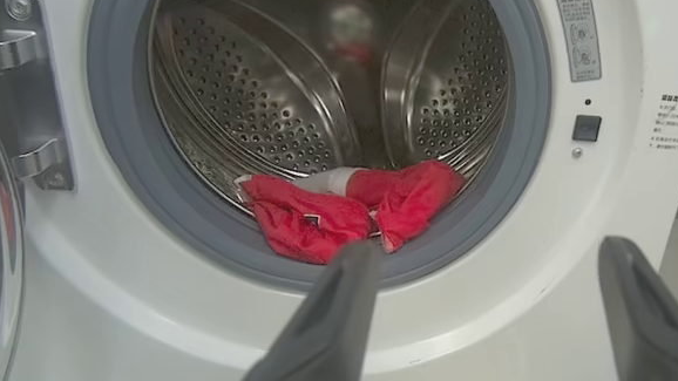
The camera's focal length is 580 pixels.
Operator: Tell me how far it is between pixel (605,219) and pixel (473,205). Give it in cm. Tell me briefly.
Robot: I get 11 cm.
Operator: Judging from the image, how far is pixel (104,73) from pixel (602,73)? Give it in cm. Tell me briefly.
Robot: Roughly 36 cm in a straight line.
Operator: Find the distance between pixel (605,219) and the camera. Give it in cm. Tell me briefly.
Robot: 45 cm from the camera.
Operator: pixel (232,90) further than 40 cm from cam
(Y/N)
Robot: Y.
